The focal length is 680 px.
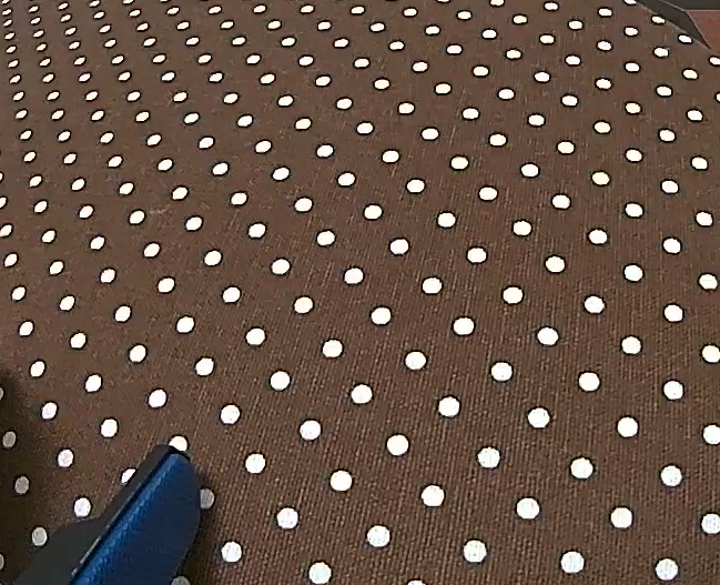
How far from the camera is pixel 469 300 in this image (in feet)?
0.452

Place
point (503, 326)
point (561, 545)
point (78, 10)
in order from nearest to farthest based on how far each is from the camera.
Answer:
point (561, 545)
point (503, 326)
point (78, 10)

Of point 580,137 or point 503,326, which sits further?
point 580,137

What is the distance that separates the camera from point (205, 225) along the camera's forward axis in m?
0.159

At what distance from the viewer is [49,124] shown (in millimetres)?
192

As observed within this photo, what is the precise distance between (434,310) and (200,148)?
0.262ft

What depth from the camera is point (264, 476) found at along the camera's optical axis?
0.405ft

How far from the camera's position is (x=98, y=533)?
89mm

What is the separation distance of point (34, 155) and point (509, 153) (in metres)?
0.136

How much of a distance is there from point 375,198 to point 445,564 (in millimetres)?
83

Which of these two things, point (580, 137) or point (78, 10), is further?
point (78, 10)

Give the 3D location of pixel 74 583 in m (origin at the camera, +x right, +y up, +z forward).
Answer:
(-0.038, -0.037, 0.078)

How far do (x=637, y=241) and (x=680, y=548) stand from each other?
0.220 feet

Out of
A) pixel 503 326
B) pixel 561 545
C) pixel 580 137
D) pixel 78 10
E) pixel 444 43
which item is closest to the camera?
pixel 561 545

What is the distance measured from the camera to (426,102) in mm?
171

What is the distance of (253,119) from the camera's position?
17.7 centimetres

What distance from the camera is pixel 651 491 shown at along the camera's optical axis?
11.0 cm

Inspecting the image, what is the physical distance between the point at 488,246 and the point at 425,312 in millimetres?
21

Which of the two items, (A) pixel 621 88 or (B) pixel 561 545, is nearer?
(B) pixel 561 545

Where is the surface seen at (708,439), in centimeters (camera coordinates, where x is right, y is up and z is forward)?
(6.4, -2.8, 11.4)

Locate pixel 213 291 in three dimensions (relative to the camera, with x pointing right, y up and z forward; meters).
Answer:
(-0.032, 0.000, 0.148)

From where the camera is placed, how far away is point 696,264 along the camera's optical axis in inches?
5.26

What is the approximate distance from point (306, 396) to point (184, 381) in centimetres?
2.6
